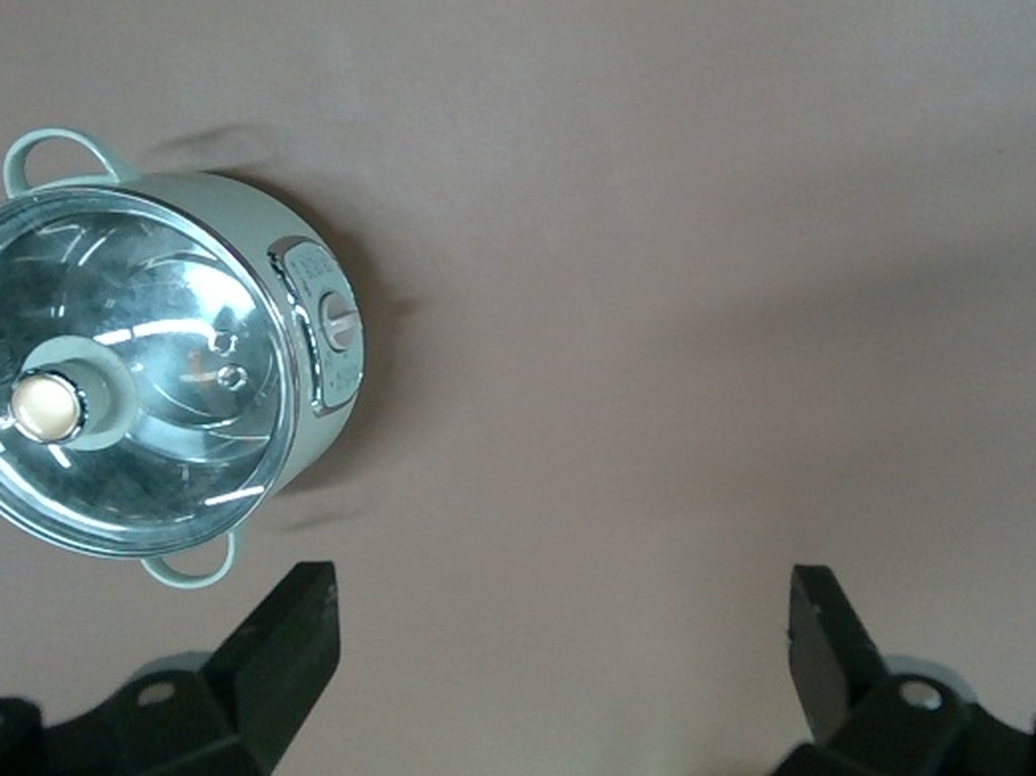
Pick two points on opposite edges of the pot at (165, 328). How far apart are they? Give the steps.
Physical size ≈ 26.5 cm
Edges: (79, 550), (210, 176)
Apparent size = √((210 − 79)² + (550 − 176)²) = 396 px
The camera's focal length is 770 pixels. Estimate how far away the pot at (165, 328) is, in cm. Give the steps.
Depth = focal length × physical size ÷ apparent size = 770 × 26.5 ÷ 396 = 51.5 cm
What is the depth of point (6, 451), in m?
0.49
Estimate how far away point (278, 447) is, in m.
0.48
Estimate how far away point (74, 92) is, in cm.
57.4
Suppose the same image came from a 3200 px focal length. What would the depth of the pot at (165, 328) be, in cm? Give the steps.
Depth = focal length × physical size ÷ apparent size = 3200 × 26.5 ÷ 396 = 214.1 cm
